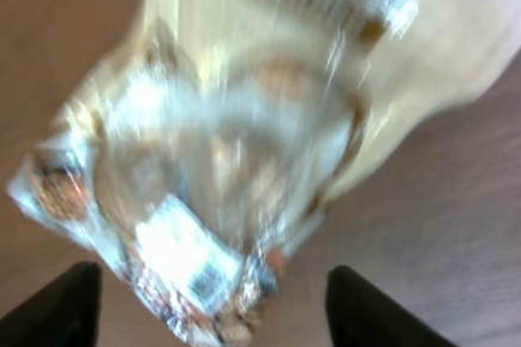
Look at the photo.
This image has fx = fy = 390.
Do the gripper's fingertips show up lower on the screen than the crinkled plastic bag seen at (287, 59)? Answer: Yes.
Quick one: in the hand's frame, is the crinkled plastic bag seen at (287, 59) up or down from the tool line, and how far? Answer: 33 millimeters up.
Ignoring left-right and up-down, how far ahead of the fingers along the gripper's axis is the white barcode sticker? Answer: Around 76 millimeters to go.
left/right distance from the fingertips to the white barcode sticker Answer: 10 millimeters to the left, more or less.
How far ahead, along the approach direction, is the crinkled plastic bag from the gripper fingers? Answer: 96 millimeters in the pointing direction.
